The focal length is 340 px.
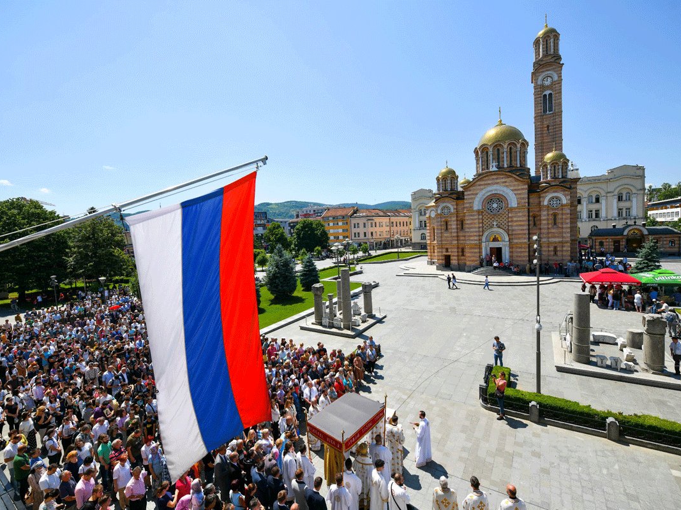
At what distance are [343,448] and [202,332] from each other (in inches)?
156

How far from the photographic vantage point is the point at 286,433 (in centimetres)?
797

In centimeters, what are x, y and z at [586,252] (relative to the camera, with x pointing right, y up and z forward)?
(3210, 36, 4384)

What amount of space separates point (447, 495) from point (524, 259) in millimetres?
33351

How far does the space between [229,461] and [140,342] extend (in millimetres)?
10637

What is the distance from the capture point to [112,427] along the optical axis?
811cm

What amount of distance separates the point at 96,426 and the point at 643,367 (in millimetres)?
17278

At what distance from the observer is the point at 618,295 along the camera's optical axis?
20929 mm

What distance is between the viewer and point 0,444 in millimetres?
7903

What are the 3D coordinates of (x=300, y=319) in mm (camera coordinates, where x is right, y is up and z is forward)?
(-2578, -4262, 22373)

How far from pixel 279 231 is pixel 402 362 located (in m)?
60.6

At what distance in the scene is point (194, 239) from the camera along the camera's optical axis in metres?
4.78

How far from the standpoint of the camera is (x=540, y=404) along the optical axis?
978 centimetres

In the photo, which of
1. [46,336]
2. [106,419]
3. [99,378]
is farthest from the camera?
[46,336]

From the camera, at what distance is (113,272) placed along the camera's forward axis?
133ft

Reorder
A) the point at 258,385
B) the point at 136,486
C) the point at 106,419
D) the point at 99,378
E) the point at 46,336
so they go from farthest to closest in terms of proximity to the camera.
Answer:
the point at 46,336 > the point at 99,378 > the point at 106,419 > the point at 136,486 > the point at 258,385

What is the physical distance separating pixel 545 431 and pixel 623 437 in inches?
71.0

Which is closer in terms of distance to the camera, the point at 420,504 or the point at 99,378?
the point at 420,504

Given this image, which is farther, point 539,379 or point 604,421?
point 539,379

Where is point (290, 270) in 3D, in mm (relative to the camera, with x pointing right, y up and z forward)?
(-4331, -1380, 29842)

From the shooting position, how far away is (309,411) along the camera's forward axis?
977 centimetres

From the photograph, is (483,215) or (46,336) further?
(483,215)

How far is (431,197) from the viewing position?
2769 inches
